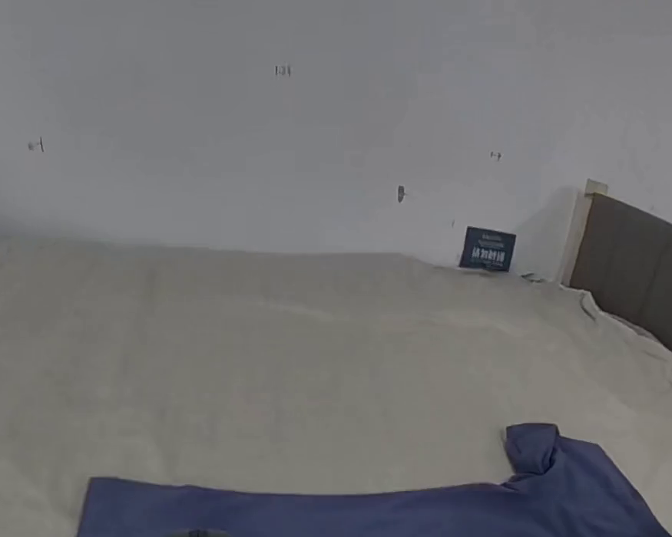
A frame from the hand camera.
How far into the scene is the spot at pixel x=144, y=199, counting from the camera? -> Roughly 105.0 cm
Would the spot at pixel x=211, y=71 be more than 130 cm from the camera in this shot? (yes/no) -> No
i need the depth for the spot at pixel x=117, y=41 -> Roughly 91.0 cm
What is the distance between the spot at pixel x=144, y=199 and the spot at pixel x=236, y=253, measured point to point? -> Roughly 28.7 cm
